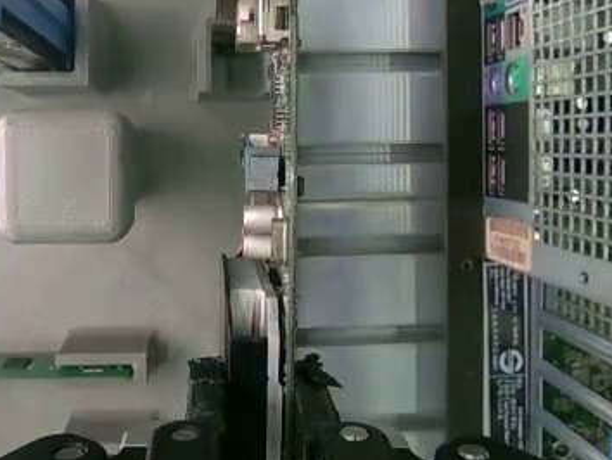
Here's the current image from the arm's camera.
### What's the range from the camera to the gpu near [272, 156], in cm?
14.8 cm

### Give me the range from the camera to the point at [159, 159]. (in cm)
28.1 cm

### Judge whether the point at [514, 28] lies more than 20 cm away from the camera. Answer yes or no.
yes

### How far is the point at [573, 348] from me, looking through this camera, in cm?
26.1 cm

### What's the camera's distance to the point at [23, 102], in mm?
268 mm

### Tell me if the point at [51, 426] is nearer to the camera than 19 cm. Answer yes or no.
no

